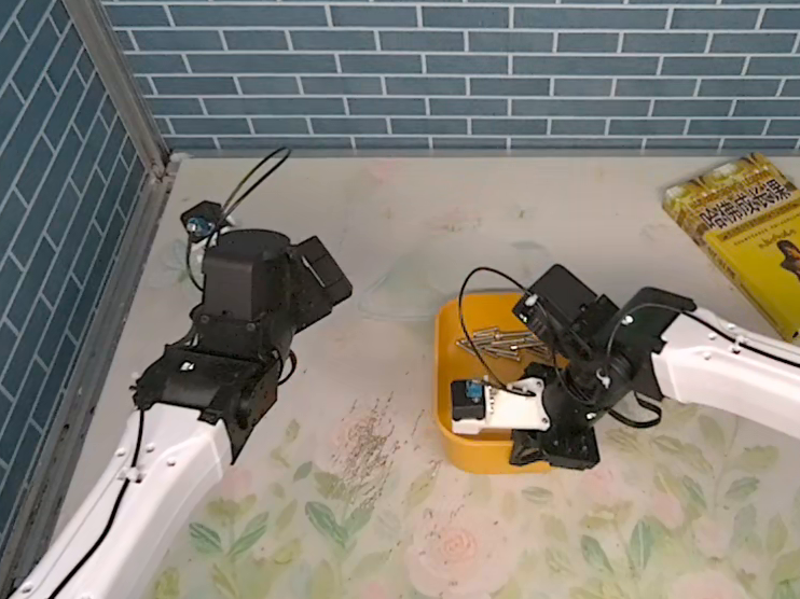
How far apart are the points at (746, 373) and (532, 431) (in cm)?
24.7
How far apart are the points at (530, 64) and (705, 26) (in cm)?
24.8
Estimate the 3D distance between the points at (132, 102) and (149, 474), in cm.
80.9
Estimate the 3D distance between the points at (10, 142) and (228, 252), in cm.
48.1
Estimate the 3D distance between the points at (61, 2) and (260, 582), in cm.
75.3
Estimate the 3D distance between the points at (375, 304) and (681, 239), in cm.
44.0
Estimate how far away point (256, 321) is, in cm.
60.2
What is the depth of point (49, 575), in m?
0.44
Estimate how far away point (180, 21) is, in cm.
108.7
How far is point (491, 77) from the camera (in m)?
1.16
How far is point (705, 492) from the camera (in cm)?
89.8
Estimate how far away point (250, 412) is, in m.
0.58
